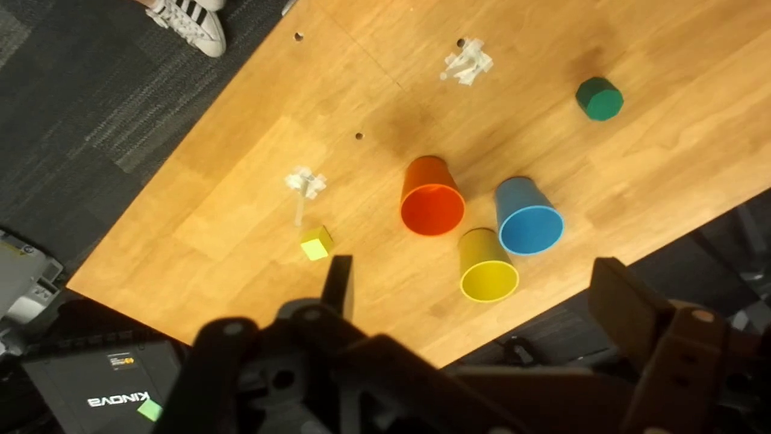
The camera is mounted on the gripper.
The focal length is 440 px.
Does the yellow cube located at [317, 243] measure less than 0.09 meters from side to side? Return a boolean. True
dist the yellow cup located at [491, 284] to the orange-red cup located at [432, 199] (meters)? 0.155
